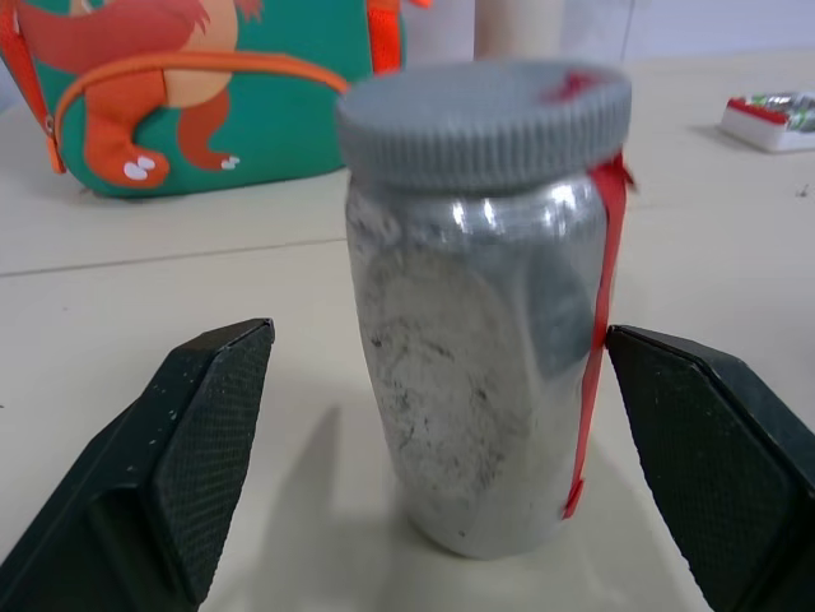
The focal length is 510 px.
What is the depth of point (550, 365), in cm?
8.8
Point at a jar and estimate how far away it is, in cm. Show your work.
Pixel: (478, 370)
Opposite edges: (358, 313), (609, 307)
Apparent size = √((609 − 358)² + (313 − 307)²) = 251 px
True size ≈ 4.6 cm
Depth = focal length × true size / apparent size = 510 × 4.6 / 251 = 9.3 cm
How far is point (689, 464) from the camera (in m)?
0.07
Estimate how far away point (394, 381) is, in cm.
10.0
